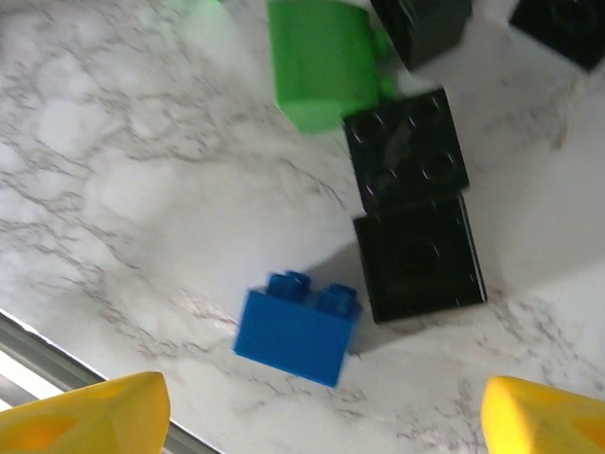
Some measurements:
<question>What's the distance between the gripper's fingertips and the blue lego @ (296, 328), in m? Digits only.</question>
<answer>0.023</answer>
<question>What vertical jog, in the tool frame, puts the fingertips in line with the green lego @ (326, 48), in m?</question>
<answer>up: 0.073</answer>
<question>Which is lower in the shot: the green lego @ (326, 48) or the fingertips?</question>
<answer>The fingertips</answer>
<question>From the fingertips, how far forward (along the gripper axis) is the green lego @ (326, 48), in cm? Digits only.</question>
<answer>5.9</answer>
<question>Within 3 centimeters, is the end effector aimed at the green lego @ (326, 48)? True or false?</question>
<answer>False</answer>
